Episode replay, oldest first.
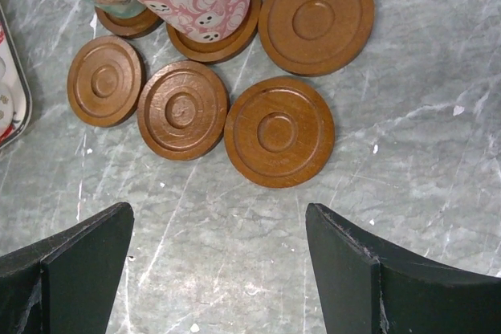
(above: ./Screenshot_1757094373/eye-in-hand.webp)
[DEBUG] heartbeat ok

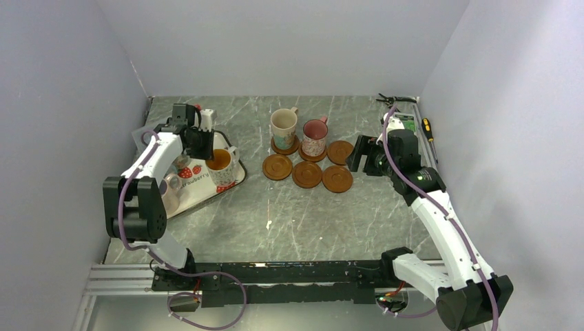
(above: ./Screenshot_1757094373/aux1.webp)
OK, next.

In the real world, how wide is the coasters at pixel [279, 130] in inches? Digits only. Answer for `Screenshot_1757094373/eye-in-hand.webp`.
4.3

